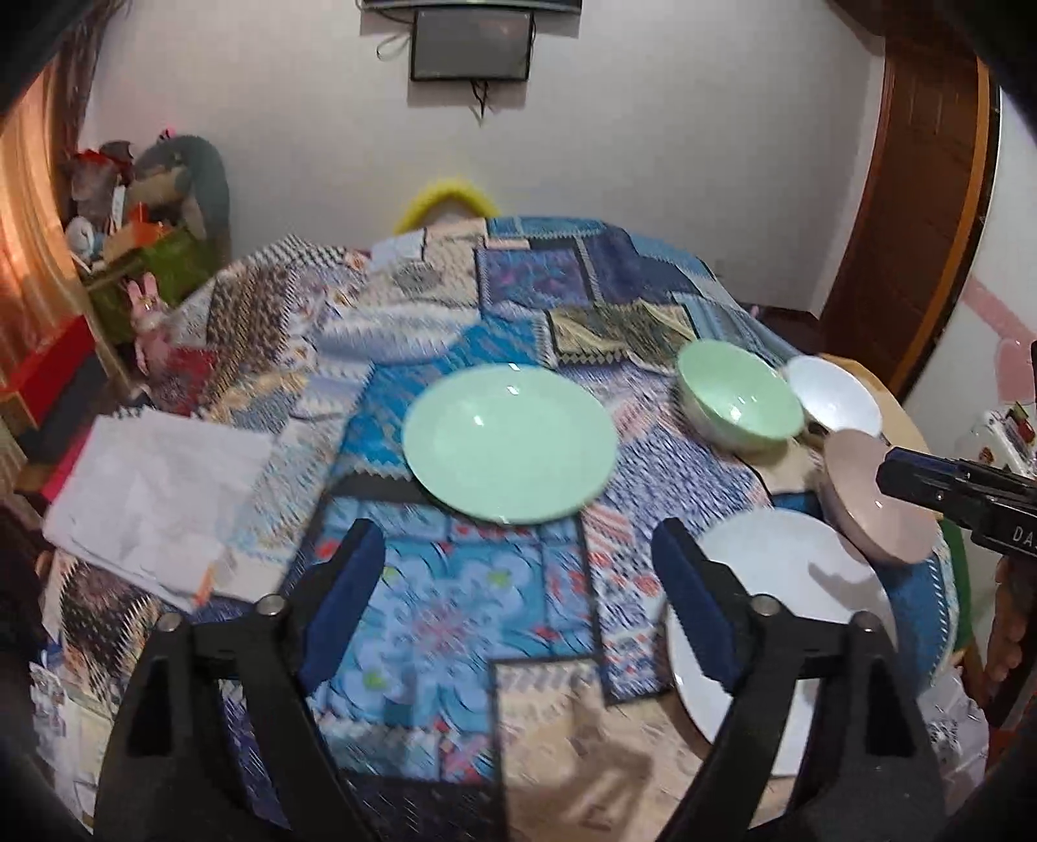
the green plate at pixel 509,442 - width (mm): 179
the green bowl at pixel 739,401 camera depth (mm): 381
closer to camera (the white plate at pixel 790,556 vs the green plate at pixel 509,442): white plate
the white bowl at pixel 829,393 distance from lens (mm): 389
